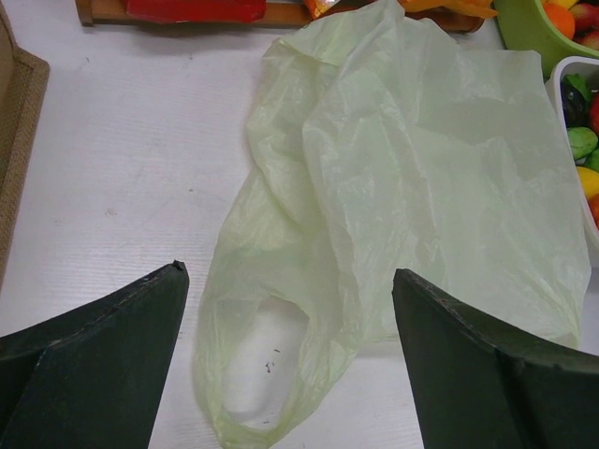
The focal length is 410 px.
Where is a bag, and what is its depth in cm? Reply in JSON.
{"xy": [413, 175], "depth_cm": 32.7}
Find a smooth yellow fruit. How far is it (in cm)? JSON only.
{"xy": [591, 180], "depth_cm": 46.6}
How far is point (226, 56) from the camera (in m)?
0.430
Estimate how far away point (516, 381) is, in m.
0.063
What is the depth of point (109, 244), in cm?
34.3
